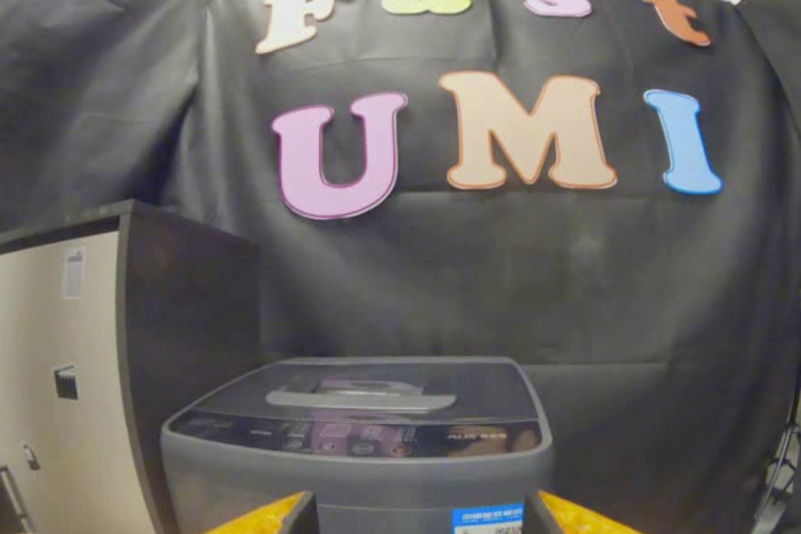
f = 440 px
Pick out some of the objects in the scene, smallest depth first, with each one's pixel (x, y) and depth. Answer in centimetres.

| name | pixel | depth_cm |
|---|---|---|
| yellow letter | [563, 113] | 72.6 |
| blue letter | [690, 172] | 73.1 |
| purple letter | [304, 187] | 81.3 |

